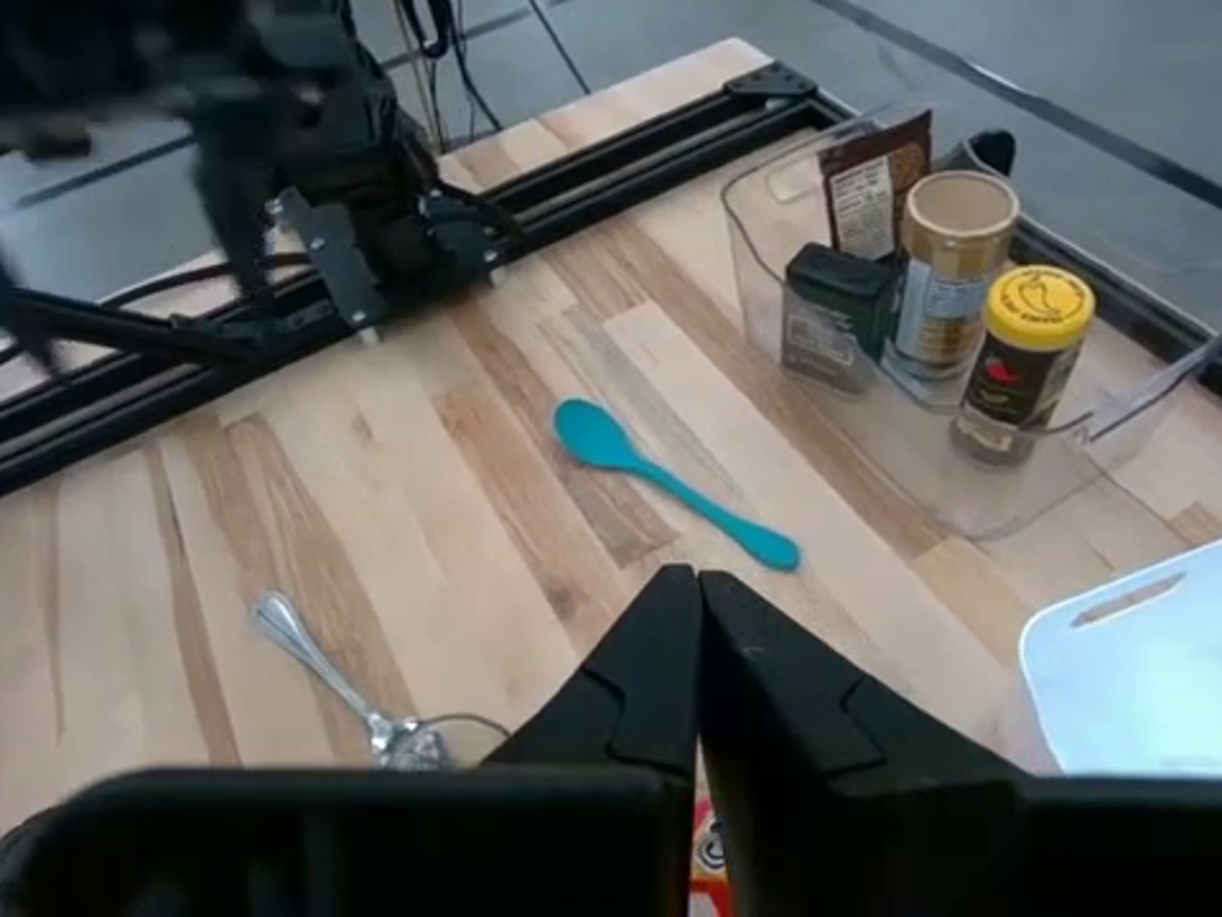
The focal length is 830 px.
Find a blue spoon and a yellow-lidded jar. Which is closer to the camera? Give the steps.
Blue spoon: at (589, 431), depth ≈ 52.2 cm
Yellow-lidded jar: at (1042, 301), depth ≈ 40.4 cm
Comparison: 40.4 < 52.2
Answer: yellow-lidded jar
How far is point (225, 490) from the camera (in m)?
0.541
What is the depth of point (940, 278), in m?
0.457
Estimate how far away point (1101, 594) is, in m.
0.346
